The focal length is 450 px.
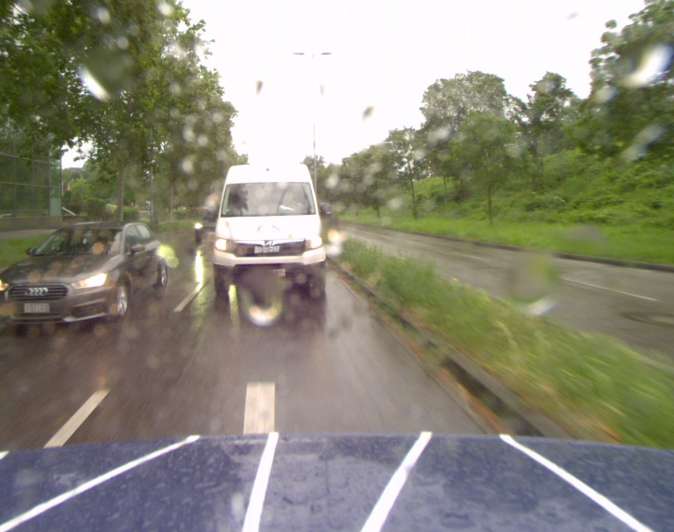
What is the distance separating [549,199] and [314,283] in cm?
2772

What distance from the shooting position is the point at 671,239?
18.5 metres

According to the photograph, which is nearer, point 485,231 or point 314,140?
point 314,140

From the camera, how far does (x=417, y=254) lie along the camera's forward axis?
16.7 metres

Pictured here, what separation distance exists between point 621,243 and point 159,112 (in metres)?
22.1

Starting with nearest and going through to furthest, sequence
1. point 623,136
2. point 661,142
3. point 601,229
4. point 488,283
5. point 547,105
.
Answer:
point 488,283, point 661,142, point 623,136, point 601,229, point 547,105

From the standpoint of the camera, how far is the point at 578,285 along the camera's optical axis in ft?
35.9

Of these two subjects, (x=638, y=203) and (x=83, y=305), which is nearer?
(x=83, y=305)

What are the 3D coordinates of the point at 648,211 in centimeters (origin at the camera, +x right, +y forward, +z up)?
(1393, 2275, 266)

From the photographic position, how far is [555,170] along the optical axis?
121 ft

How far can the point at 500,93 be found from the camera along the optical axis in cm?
4512

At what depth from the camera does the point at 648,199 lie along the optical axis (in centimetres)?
2373

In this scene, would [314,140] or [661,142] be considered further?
[314,140]

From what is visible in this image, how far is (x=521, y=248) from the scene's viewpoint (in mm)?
18828

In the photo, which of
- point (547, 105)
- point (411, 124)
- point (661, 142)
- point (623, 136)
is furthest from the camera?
point (411, 124)

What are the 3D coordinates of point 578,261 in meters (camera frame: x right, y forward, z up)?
(7.53, 15.85, 0.27)

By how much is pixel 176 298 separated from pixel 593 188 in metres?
29.6

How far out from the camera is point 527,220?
3047 centimetres

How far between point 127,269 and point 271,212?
3066 mm

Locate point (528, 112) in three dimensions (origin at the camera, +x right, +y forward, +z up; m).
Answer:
(13.92, 34.92, 11.64)

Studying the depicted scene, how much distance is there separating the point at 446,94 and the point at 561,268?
36268 millimetres

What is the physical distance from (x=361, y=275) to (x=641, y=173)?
26668mm

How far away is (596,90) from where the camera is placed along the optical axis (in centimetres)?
1507
